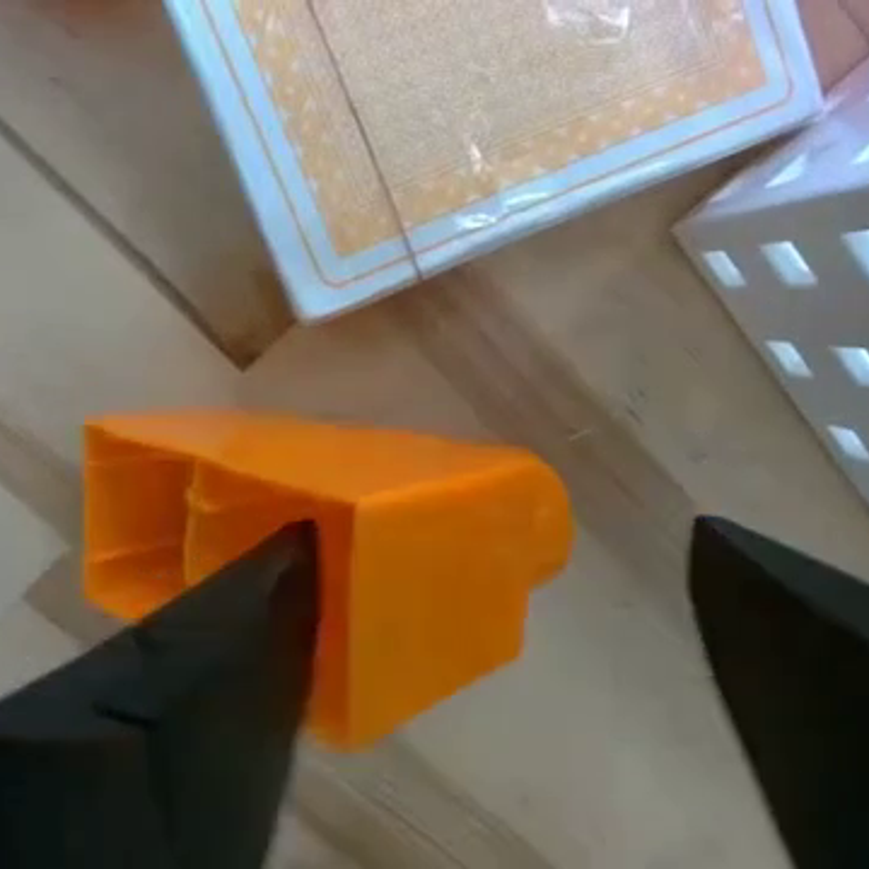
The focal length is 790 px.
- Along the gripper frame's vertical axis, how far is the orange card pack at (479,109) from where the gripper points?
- 0.060 meters up.
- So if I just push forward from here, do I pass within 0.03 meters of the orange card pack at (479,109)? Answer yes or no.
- No.
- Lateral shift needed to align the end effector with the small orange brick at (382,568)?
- 0.018 meters to the left.
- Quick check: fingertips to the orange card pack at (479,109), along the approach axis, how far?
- About 0.030 meters.
